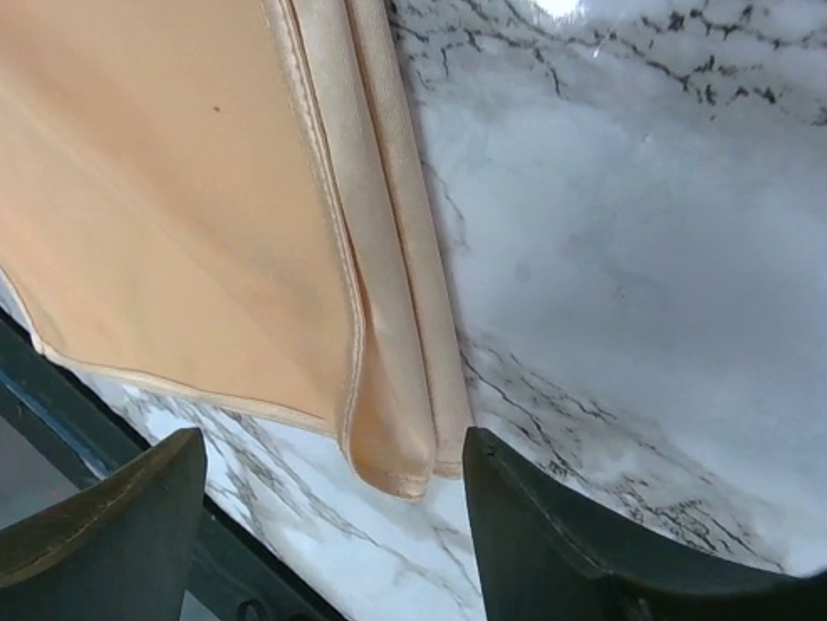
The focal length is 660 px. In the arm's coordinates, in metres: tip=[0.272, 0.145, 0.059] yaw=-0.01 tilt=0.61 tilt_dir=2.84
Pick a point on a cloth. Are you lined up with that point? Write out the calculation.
Cloth: at (170, 135)
Spot straight below the gripper: (417, 348)
Error right in the picture: about -0.087 m
Error up in the picture: about 0.038 m
Picture right, in the arm's axes = (cos(yaw), sin(yaw)) = (cos(-0.01), sin(-0.01)) = (1.000, -0.010)
Picture up, in the arm's axes = (-sin(yaw), cos(yaw)) = (0.010, 1.000)
Move = error right * picture right + error up * picture up = -0.087 * (1.000, -0.010) + 0.038 * (0.010, 1.000) = (-0.087, 0.039) m
Target = tip + move = (0.272, 0.145) + (-0.087, 0.039) = (0.185, 0.184) m
Distance to move = sqrt((-0.087)^2 + 0.039^2) = 0.095 m
Lined up (within 0.02 m)? 0.095 >= 0.02, so no
